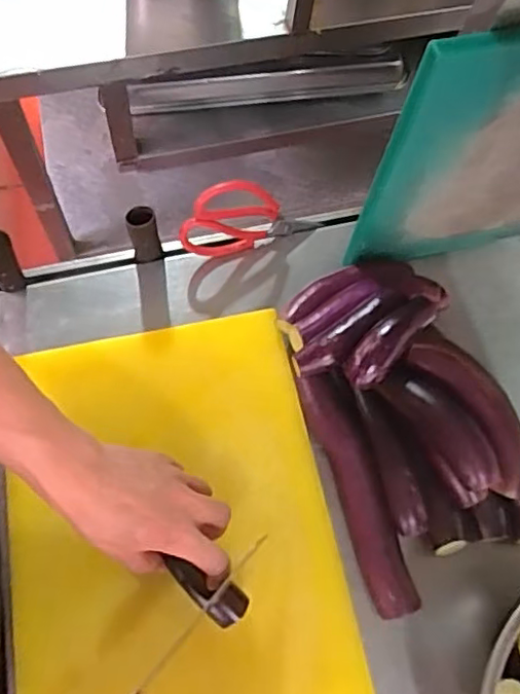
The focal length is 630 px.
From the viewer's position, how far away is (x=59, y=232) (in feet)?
4.061

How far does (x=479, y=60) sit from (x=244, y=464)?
44.0cm

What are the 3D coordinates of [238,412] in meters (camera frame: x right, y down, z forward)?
(-0.023, 0.064, 0.686)

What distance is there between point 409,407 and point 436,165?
0.764ft

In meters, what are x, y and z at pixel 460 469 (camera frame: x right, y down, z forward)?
(0.182, 0.106, 0.611)

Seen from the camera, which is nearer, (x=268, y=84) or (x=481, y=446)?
(x=481, y=446)

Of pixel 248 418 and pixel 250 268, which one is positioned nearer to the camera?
pixel 248 418

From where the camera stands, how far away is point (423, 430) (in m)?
0.624

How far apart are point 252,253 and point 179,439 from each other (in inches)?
9.13

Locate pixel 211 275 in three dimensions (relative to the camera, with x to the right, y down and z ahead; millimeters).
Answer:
(-58, -87, 740)

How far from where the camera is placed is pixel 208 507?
22.80 inches

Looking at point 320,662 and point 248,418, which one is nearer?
point 320,662

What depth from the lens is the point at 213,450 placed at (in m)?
0.675

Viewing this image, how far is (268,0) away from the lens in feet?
2.955

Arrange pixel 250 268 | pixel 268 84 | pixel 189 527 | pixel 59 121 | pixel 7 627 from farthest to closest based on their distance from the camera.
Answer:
pixel 59 121 > pixel 268 84 > pixel 250 268 > pixel 7 627 > pixel 189 527

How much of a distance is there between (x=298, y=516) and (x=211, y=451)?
105 mm

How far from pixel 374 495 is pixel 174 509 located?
0.698 ft

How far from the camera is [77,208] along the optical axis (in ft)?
4.763

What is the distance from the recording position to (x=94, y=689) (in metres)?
0.613

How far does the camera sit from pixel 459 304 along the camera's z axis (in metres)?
0.763

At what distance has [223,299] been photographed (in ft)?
2.445

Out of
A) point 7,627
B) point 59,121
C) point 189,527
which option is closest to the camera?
point 189,527

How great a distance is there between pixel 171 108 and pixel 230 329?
600 millimetres
